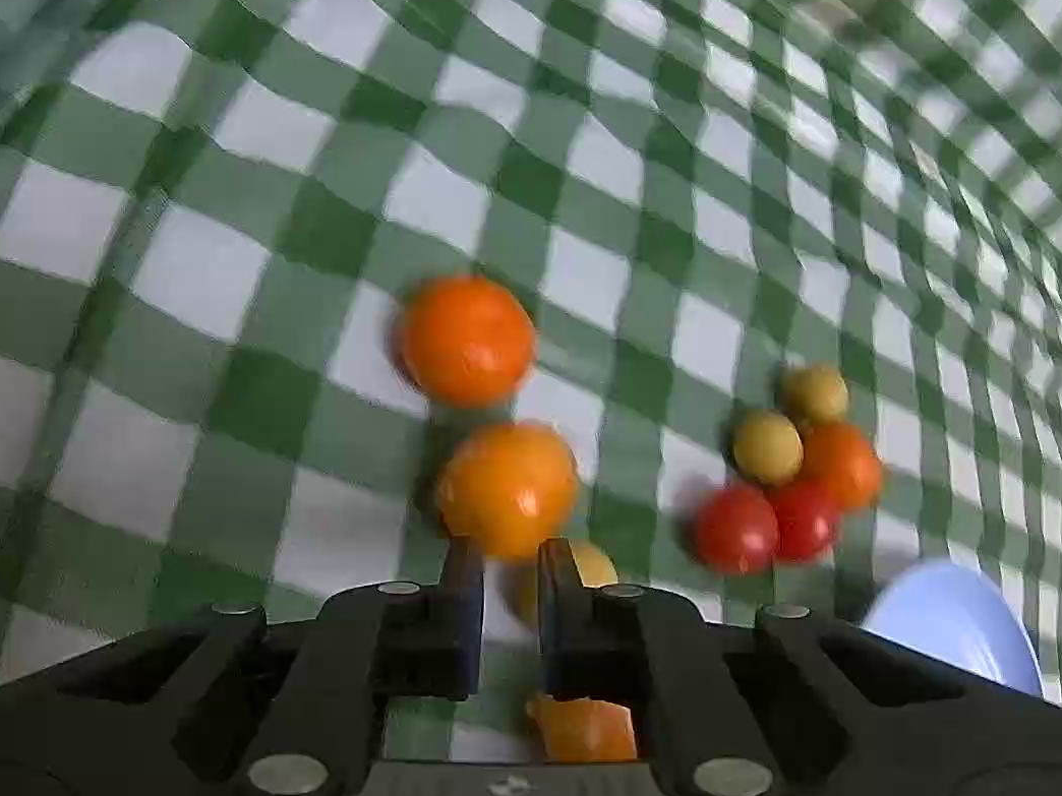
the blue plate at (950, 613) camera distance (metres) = 0.29
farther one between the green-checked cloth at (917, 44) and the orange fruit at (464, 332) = green-checked cloth
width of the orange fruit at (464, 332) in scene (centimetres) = 4
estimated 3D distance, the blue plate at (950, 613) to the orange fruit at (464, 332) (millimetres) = 259
